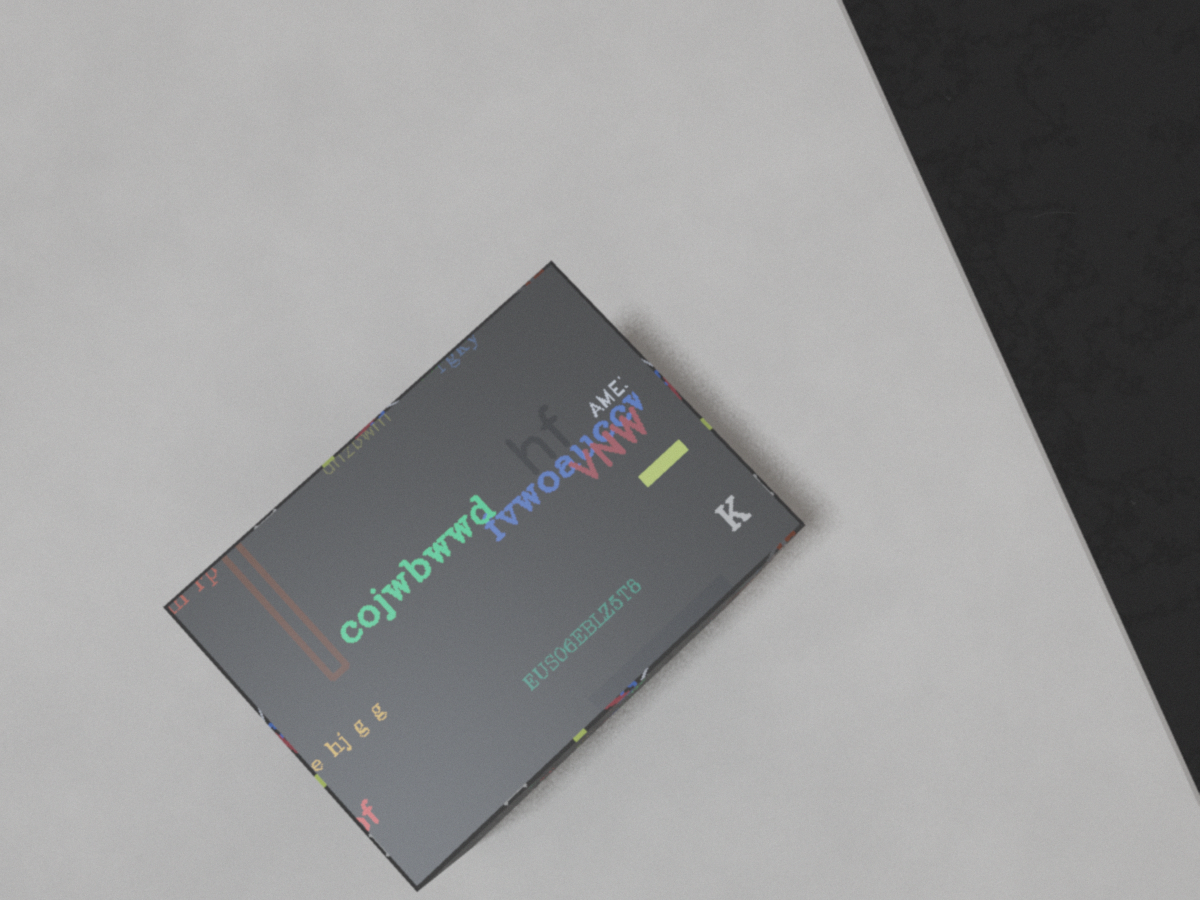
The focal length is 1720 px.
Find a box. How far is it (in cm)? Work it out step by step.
Position in the image: (484, 574)
Edges: (291, 750), (684, 399)
Apparent size = sqrt((684 - 291)^2 + (750 - 399)^2) = 527 px
Actual size ≈ 9.2 cm
Distance from the camera = focal length * actual size / apparent size = 1720 * 9.2 / 527 = 30.0 cm
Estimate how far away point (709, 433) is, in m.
0.31
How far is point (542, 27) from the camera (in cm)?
48.5
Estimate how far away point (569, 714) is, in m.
0.30
